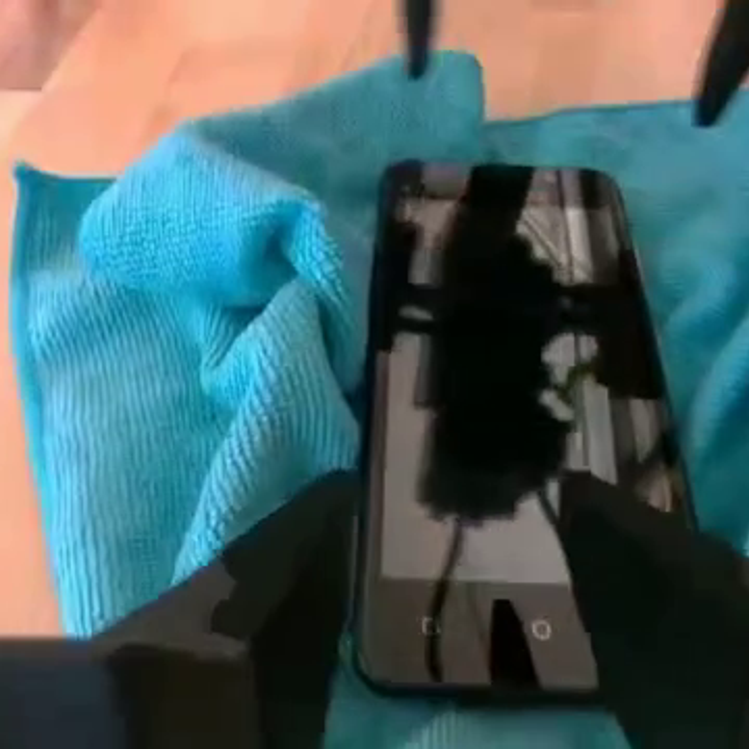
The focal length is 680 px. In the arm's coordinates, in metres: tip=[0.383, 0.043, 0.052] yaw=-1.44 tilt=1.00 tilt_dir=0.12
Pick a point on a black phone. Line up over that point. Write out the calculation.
Black phone: pixel (517, 354)
Where the gripper would land: (446, 582)
Error right in the picture: about 0.019 m
Error up in the picture: about 0.055 m
Picture right, in the arm's axes = (cos(yaw), sin(yaw)) = (cos(-1.44), sin(-1.44)) = (0.130, -0.991)
Picture up, in the arm's axes = (-sin(yaw), cos(yaw)) = (0.991, 0.130)
Move = error right * picture right + error up * picture up = 0.019 * (0.130, -0.991) + 0.055 * (0.991, 0.130) = (0.057, -0.012) m
Target = tip + move = (0.383, 0.043) + (0.057, -0.012) = (0.440, 0.031) m
Distance to move = sqrt(0.057^2 + (-0.012)^2) = 0.058 m
Lined up before the move (within 0.02 m)? 0.058 >= 0.02, so no
